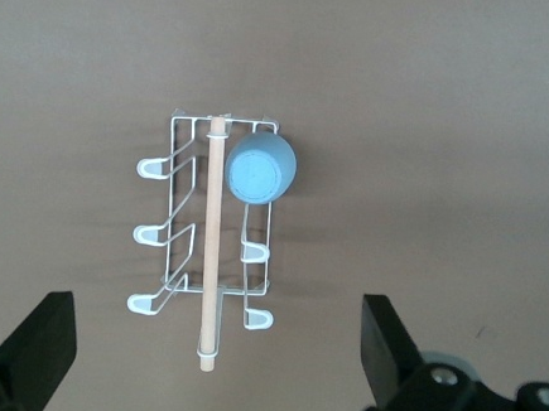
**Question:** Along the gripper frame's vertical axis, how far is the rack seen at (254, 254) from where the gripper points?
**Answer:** Down by 3.1in.

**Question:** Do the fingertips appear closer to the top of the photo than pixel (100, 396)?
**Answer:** Yes.

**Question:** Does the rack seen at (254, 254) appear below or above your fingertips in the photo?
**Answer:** Above.

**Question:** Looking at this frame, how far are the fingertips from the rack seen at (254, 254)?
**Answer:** Approximately 12.7in.

